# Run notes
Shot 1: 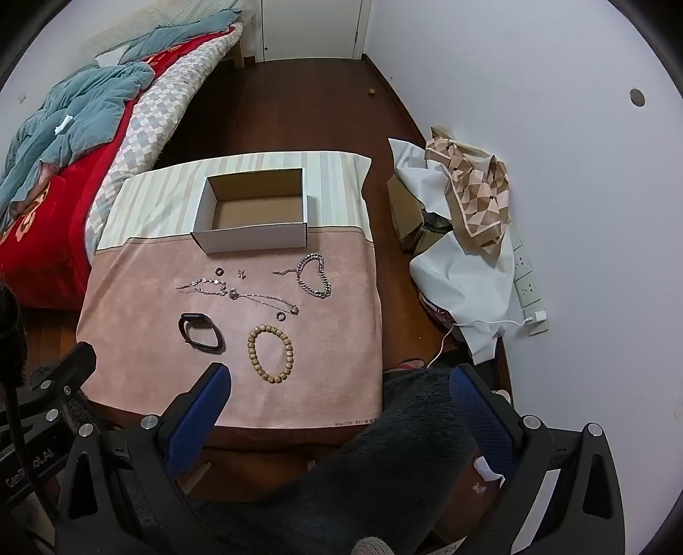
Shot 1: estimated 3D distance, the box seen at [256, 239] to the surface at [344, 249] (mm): 146
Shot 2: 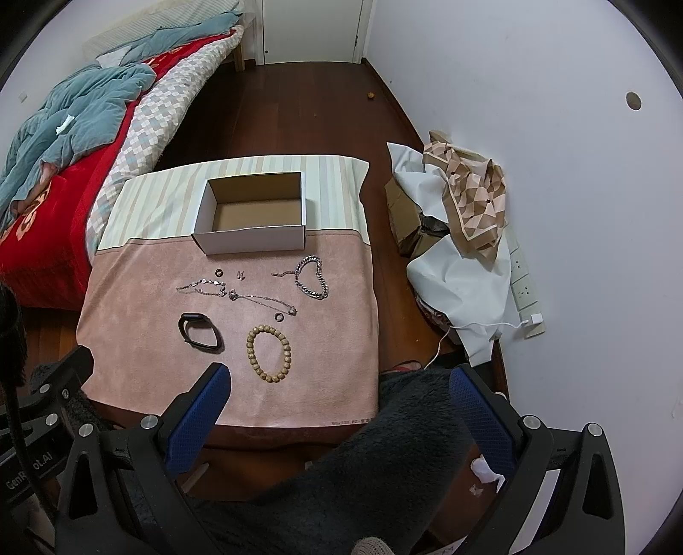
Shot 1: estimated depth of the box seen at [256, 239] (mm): 394
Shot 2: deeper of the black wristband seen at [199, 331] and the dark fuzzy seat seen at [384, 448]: black wristband
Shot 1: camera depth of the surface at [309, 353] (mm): 373
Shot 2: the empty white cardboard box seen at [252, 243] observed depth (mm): 407
